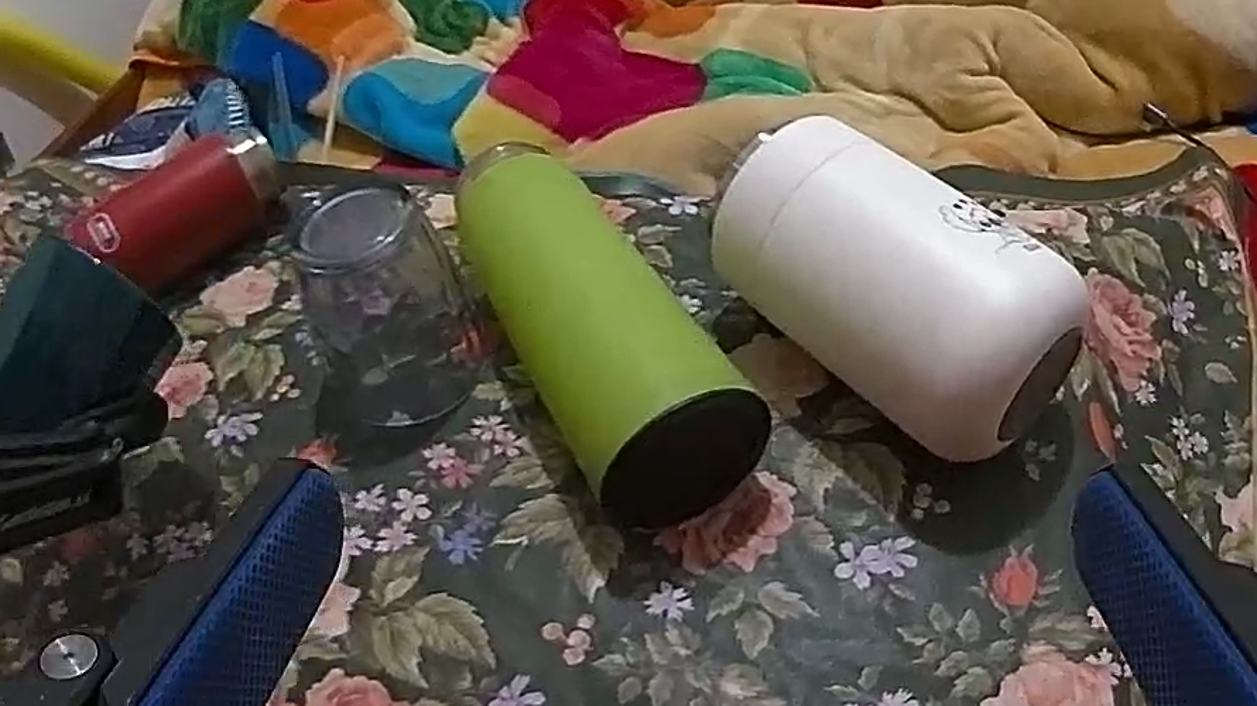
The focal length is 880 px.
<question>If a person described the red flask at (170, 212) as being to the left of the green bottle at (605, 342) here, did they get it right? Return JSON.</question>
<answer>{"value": "yes"}</answer>
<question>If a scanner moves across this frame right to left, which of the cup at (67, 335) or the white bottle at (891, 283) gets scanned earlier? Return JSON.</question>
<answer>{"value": "the white bottle"}</answer>
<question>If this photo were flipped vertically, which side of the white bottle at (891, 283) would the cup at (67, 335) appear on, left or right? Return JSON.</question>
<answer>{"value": "left"}</answer>
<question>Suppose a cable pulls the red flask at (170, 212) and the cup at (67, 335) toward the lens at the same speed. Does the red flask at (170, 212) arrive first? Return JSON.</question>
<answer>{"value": "no"}</answer>
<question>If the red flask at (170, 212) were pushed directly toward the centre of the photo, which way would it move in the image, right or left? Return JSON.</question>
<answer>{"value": "right"}</answer>
